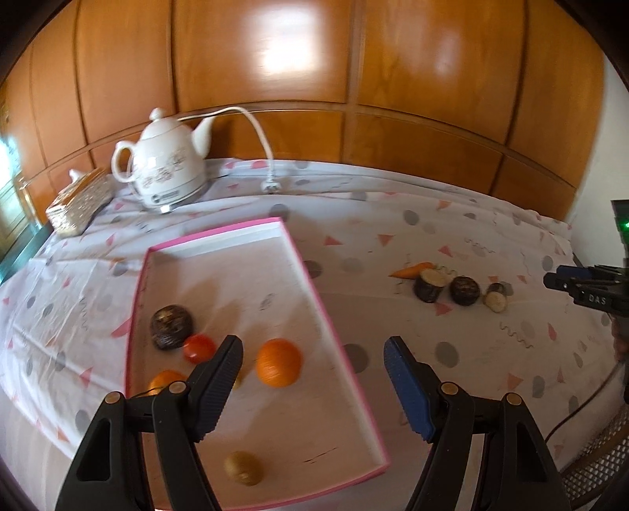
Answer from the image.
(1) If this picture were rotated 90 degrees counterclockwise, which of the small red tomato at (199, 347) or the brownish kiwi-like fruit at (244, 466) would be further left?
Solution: the small red tomato
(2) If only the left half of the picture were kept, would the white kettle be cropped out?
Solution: no
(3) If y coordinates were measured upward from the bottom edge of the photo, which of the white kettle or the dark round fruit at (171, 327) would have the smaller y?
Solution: the dark round fruit
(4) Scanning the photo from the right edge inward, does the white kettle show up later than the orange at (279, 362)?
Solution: yes
